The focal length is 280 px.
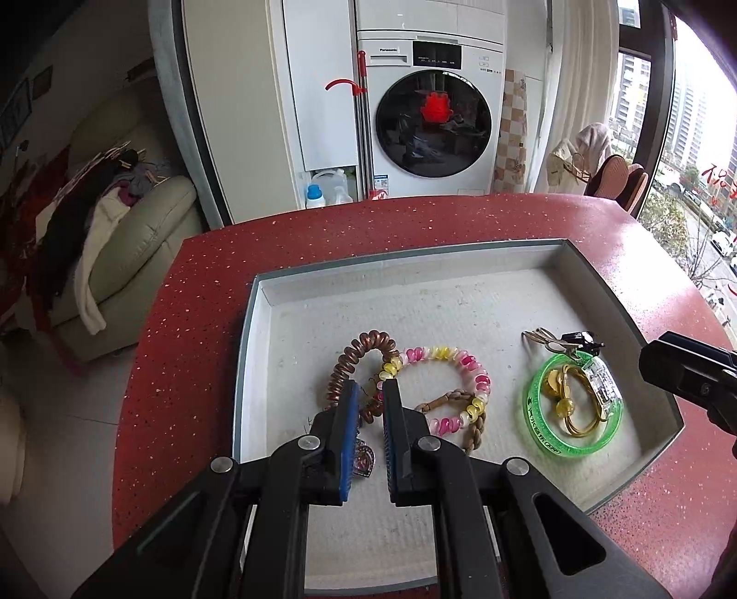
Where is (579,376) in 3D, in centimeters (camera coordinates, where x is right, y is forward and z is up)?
(15.4, 16.6, -4.6)

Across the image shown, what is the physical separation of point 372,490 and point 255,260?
0.249 m

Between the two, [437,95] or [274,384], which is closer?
[274,384]

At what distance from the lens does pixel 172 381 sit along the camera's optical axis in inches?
7.55

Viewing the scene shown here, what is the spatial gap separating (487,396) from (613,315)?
147 mm

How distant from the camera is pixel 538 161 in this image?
3.701ft

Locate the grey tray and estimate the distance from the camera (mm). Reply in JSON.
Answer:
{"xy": [414, 263], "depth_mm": 224}

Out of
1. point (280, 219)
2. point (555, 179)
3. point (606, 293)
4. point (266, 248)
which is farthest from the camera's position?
point (555, 179)

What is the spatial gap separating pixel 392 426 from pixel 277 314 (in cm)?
16.3

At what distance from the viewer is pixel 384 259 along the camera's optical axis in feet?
0.713

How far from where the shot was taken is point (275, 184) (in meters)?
0.830

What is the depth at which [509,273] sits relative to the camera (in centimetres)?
24.4

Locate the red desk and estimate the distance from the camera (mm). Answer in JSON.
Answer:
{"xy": [193, 346], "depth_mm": 214}

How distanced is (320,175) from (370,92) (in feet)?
1.449

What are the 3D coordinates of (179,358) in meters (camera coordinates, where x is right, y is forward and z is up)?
(-0.169, 0.207, -0.038)

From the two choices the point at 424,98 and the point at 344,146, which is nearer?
the point at 424,98

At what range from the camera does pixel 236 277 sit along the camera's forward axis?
269 millimetres

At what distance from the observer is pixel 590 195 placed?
2.260 ft

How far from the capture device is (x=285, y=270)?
211mm
